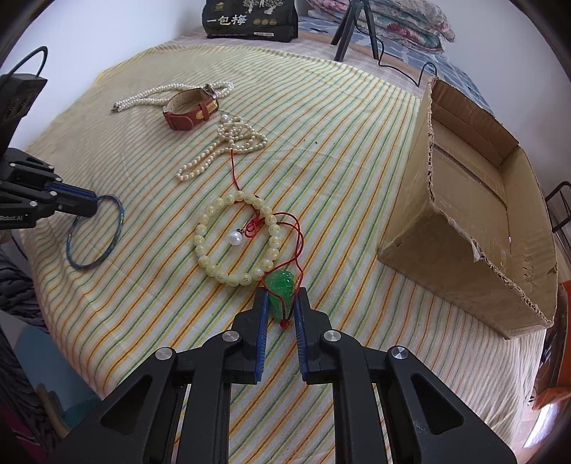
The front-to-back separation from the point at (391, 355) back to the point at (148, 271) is 6.0 centimeters.
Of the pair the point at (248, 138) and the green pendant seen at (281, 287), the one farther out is the point at (248, 138).
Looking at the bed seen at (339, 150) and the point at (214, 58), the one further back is the point at (214, 58).
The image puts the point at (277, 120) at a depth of 18.5 centimeters.
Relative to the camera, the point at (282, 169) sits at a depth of 15.9 centimeters.
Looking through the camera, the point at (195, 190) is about 14.9 centimeters away.
